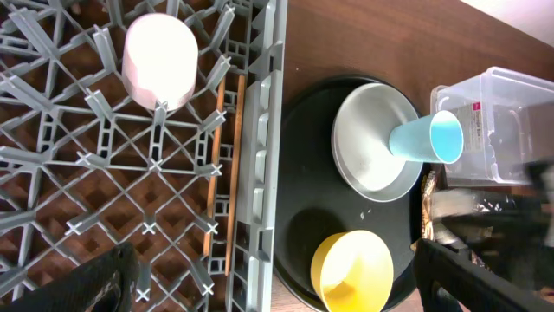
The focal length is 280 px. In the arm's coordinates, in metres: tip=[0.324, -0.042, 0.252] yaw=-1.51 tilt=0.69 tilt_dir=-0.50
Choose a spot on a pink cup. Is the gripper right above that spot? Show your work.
Pink cup: at (160, 61)
Where the gripper would land: (188, 208)
Offset right in the picture ~ -0.038 m
Offset up in the picture ~ 0.130 m
Picture right, in the arm's axes = (cos(yaw), sin(yaw)) = (cos(-1.51), sin(-1.51)) = (0.061, -0.998)
Picture up, in the arm's axes = (-sin(yaw), cos(yaw)) = (0.998, 0.061)
Move = offset right * picture right + offset up * picture up = -0.038 * (0.061, -0.998) + 0.130 * (0.998, 0.061) = (0.127, 0.046) m
Goal = tip + move = (0.324, -0.042) + (0.127, 0.046) = (0.451, 0.004) m
Distance to move = sqrt(0.127**2 + 0.046**2) = 0.135 m
Lined up (within 0.02 m)? 0.135 >= 0.02, so no
